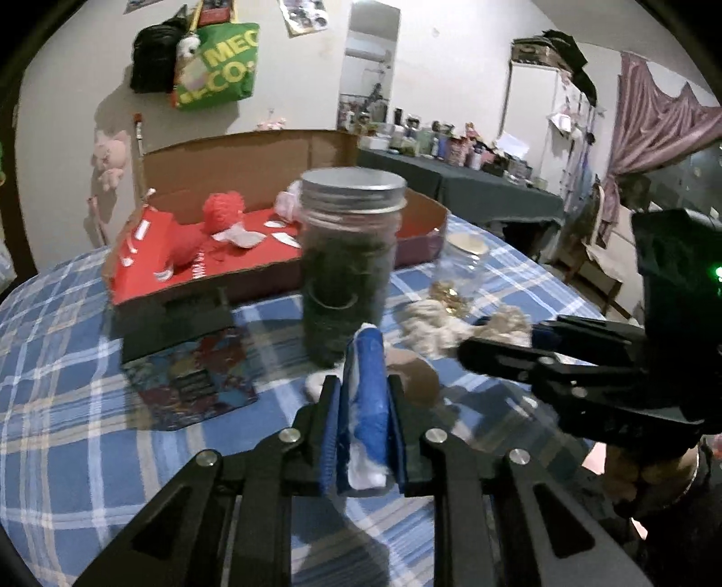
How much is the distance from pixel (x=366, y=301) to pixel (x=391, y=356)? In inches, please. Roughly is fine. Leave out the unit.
2
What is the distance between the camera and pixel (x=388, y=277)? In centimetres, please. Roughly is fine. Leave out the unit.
17
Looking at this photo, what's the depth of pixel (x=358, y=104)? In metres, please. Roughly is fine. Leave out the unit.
3.33
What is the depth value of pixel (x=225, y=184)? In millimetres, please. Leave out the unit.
372
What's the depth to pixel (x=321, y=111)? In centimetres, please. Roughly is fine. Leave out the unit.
107
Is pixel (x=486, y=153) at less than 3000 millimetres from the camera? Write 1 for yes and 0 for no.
1
